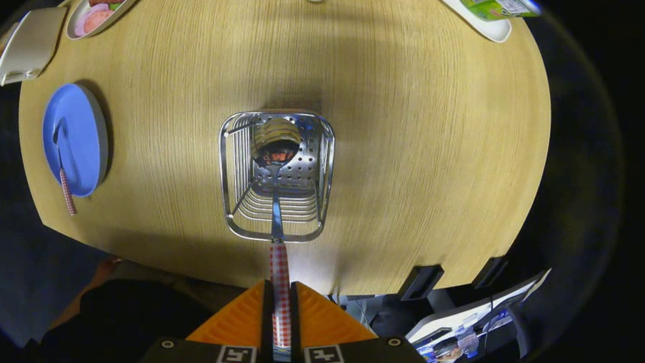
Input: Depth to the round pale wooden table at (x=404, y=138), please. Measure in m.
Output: 0.238
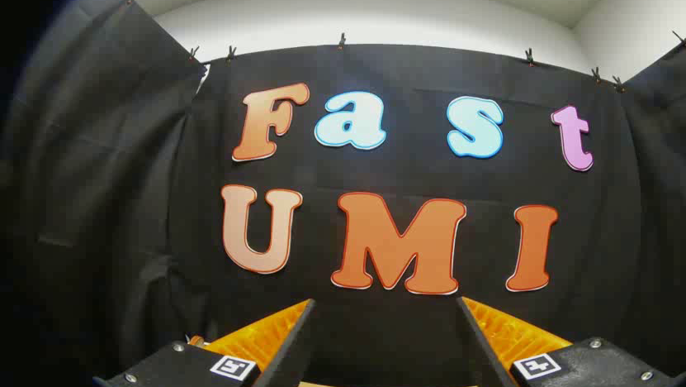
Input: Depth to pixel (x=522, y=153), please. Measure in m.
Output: 0.692
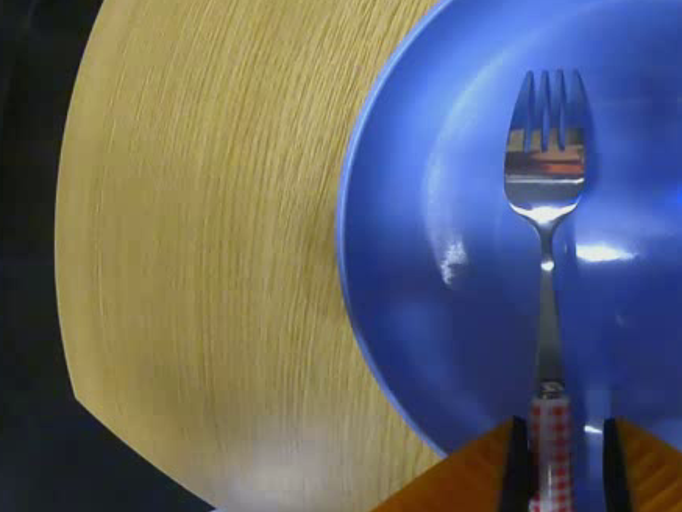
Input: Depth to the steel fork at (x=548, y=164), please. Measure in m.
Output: 0.134
